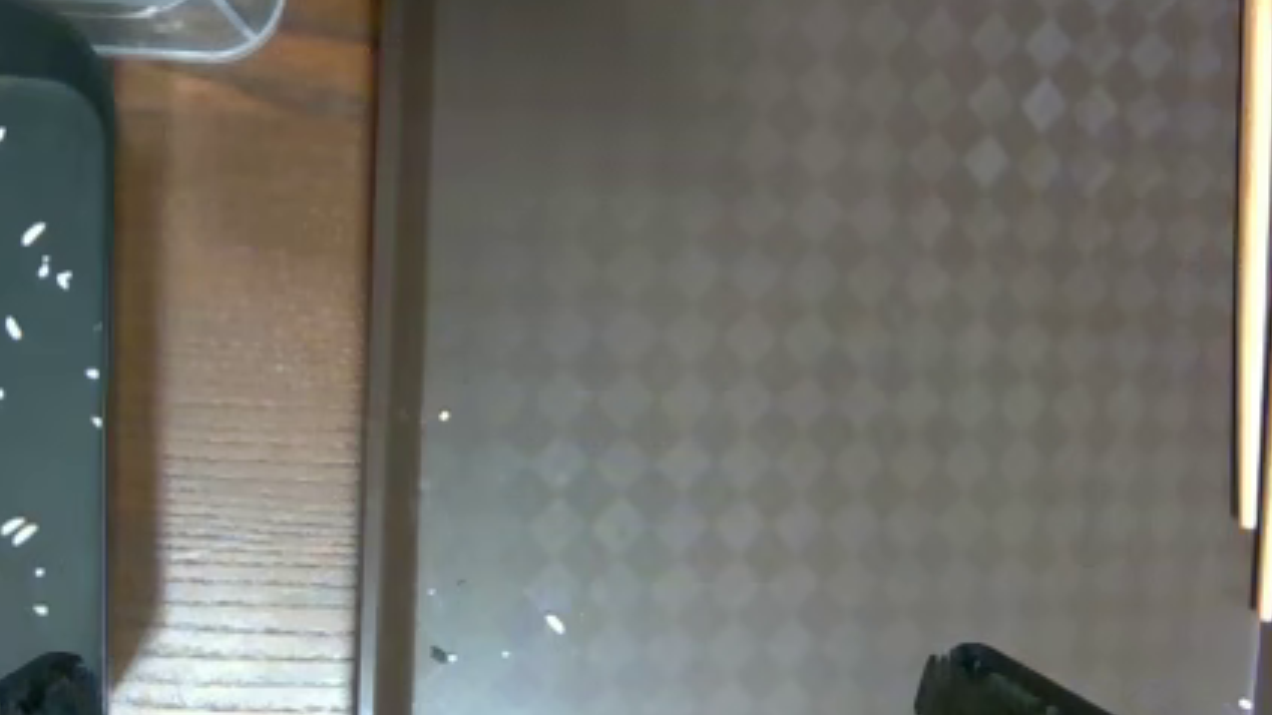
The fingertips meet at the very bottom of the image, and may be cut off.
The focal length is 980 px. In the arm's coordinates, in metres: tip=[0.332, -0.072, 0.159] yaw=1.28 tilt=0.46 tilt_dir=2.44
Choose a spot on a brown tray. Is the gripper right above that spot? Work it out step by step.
Brown tray: pixel (831, 265)
Where the gripper would land: (377, 461)
Gap right in the image ≈ 0.127 m
Gap up in the image ≈ 0.053 m
Image right, in the arm's axes = (cos(yaw), sin(yaw)) = (cos(1.28), sin(1.28)) = (0.287, 0.958)
Image up, in the arm's axes = (-sin(yaw), cos(yaw)) = (-0.958, 0.287)
Move = gap right × image right + gap up × image up = 0.127 × (0.287, 0.958) + 0.053 × (-0.958, 0.287) = (-0.014, 0.137) m
New position = tip + move = (0.332, -0.072) + (-0.014, 0.137) = (0.318, 0.065) m
Distance to move = √((-0.014)² + 0.137²) = 0.138 m
Lined up (within 0.02 m)? 0.138 ≥ 0.02, so no
